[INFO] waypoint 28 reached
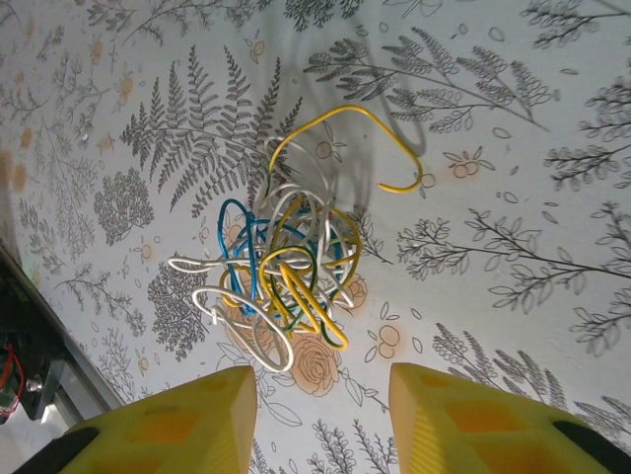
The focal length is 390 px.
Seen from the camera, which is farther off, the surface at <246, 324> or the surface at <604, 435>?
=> the surface at <246, 324>
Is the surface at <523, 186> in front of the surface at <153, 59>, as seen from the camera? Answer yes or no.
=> yes
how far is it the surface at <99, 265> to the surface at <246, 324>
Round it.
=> about 16 centimeters
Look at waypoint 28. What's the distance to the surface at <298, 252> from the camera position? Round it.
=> about 17 centimeters
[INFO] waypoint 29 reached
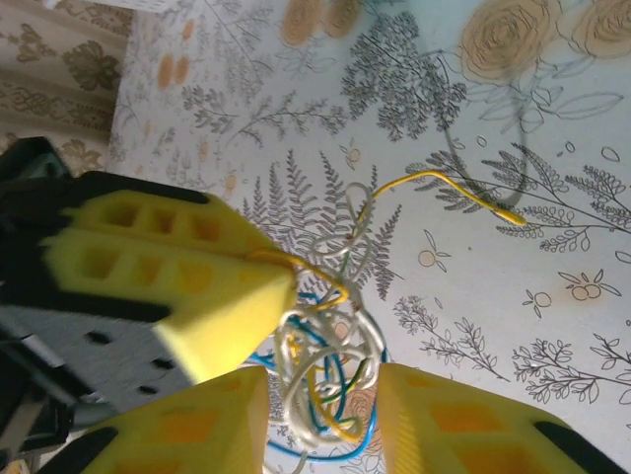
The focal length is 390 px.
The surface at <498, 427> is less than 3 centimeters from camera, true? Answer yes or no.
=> no
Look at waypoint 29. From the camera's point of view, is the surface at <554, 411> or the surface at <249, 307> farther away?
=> the surface at <554, 411>
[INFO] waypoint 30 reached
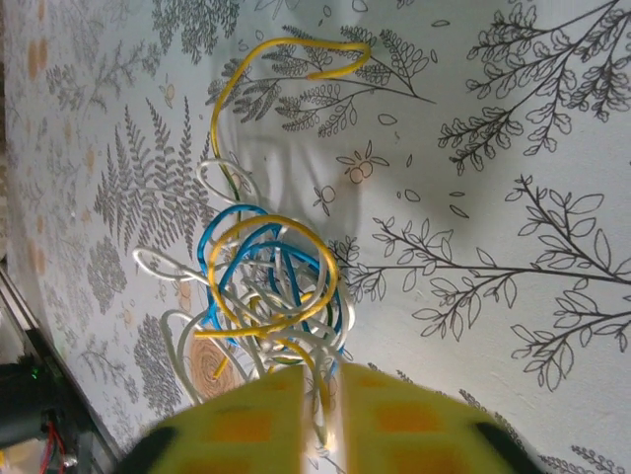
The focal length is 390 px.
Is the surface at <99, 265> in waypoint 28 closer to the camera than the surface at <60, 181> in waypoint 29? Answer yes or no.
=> no
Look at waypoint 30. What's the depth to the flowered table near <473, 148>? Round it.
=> about 10 centimeters
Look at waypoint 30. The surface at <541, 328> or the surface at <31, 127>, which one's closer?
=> the surface at <541, 328>
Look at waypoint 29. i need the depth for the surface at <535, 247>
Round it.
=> about 15 centimeters
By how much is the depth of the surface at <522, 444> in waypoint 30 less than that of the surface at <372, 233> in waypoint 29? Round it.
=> 12 centimeters
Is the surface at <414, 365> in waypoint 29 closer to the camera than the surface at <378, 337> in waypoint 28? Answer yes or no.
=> no
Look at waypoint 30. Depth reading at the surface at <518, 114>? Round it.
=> about 9 centimeters
